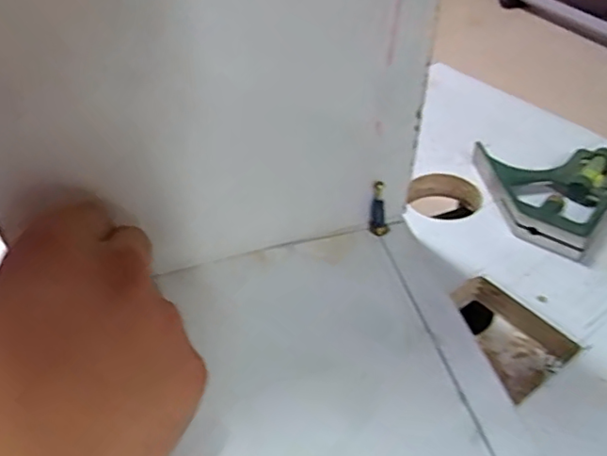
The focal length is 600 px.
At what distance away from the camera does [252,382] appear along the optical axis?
0.858 feet

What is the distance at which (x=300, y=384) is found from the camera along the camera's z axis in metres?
0.262

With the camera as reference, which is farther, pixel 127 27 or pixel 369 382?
pixel 369 382

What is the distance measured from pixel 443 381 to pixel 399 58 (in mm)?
143

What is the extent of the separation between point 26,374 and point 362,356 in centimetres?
14.1

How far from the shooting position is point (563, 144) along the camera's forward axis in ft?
1.391

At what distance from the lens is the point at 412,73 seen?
0.892 feet

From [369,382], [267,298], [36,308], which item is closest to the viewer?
[36,308]

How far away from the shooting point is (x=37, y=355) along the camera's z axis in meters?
0.190

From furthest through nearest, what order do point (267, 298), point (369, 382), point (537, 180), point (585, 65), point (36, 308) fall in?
point (585, 65), point (537, 180), point (267, 298), point (369, 382), point (36, 308)

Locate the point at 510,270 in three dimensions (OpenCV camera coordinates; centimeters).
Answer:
(11.6, 2.4, 33.2)

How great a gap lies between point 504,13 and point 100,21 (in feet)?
4.094

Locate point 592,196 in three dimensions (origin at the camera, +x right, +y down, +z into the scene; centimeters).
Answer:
(18.1, -2.0, 37.1)

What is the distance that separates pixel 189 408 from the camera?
0.716 feet

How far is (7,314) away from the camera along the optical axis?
198mm

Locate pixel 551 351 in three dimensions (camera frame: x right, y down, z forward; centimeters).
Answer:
(13.1, 6.5, 31.1)

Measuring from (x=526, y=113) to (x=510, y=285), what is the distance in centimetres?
18.3

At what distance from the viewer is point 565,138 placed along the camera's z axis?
0.426m

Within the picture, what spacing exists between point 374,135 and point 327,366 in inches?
4.48

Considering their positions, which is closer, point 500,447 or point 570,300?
point 500,447

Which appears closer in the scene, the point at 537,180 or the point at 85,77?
the point at 85,77

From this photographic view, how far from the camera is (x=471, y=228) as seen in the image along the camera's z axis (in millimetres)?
361

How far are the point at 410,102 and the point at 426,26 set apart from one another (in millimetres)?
38
